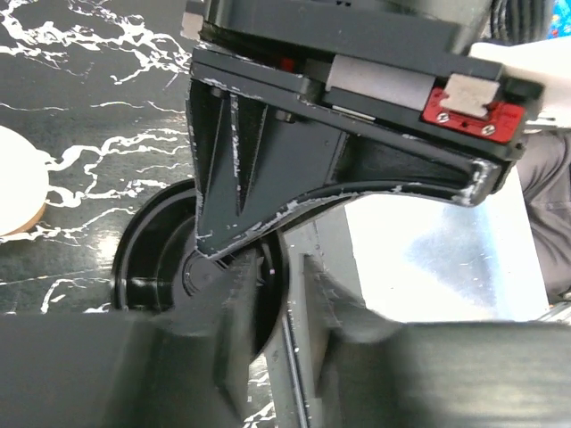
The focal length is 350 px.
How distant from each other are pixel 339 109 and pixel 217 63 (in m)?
0.042

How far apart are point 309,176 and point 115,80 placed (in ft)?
1.233

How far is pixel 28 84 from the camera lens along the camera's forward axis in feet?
1.157

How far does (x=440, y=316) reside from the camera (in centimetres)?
56.3

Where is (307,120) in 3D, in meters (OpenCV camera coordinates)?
(0.006, -0.030, 0.107)

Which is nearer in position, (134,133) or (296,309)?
(134,133)

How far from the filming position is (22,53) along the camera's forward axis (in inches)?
13.95

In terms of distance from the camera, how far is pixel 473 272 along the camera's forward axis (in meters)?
0.618

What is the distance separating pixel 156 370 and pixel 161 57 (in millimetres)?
454

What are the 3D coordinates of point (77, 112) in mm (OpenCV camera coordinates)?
(-225, -112, 369)

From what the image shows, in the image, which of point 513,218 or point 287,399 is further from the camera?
point 513,218

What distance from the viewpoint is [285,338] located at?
43.9 centimetres

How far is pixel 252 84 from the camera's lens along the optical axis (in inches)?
4.00

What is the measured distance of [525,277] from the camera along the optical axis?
693mm

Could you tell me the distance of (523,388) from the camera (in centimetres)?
3.0

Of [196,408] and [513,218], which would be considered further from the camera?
[513,218]

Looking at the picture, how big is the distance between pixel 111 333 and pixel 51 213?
380 mm

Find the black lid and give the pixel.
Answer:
(153, 268)
